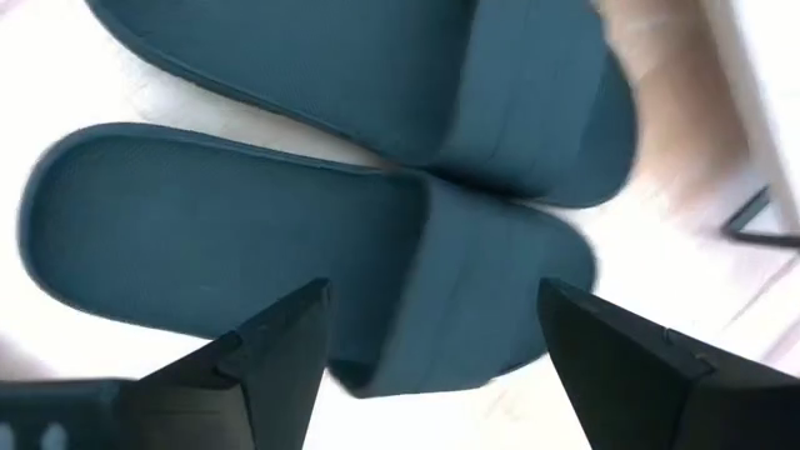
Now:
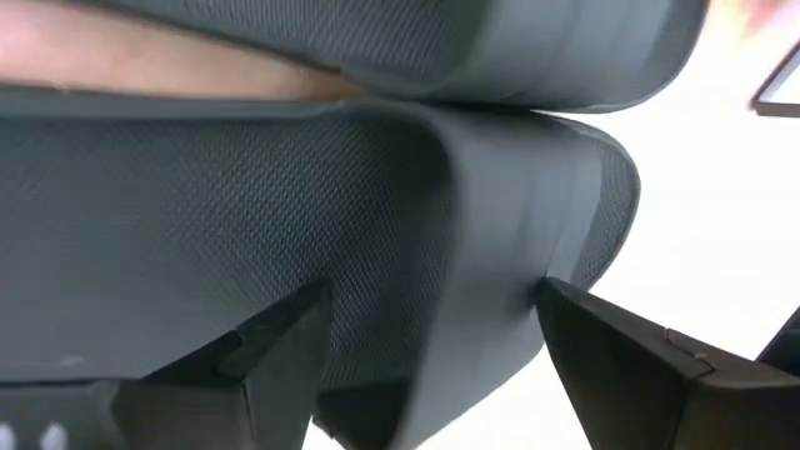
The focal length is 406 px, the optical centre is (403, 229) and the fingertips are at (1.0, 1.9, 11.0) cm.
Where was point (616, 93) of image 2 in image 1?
[555, 190]
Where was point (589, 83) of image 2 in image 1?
[521, 173]
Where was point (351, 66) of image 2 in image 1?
[384, 146]
